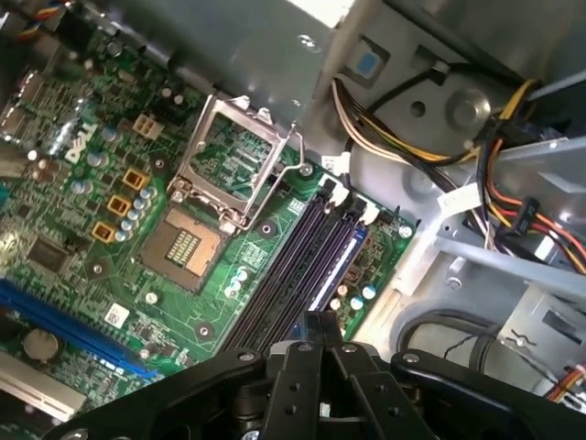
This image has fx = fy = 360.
1. For this image, determine the depth of the ram near (333, 263). Answer in mm.
219 mm
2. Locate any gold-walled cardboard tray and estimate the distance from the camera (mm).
The camera can't see the gold-walled cardboard tray from here.
